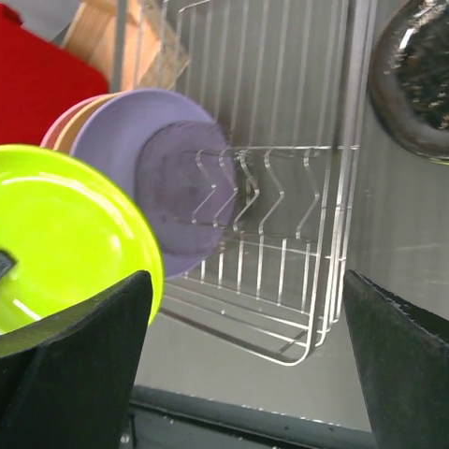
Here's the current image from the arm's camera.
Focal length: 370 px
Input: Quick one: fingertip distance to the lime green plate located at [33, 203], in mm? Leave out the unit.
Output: 165
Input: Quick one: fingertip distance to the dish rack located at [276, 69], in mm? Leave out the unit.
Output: 354
